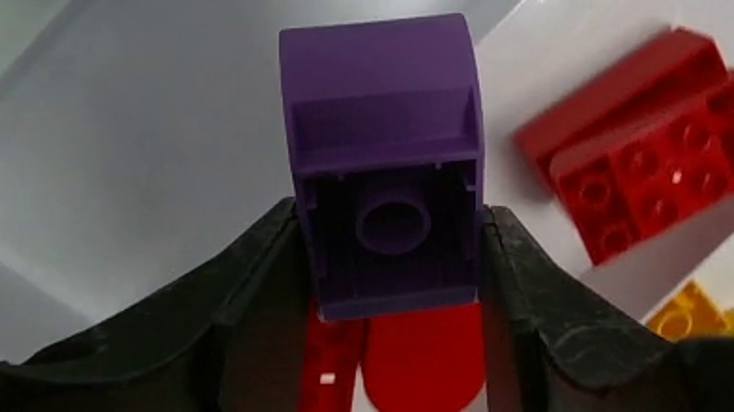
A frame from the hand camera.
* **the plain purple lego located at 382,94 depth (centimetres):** 11.6
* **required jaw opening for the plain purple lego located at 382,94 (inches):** 1.2
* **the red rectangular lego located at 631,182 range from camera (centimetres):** 20.2
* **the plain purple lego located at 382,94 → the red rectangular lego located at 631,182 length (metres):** 0.109
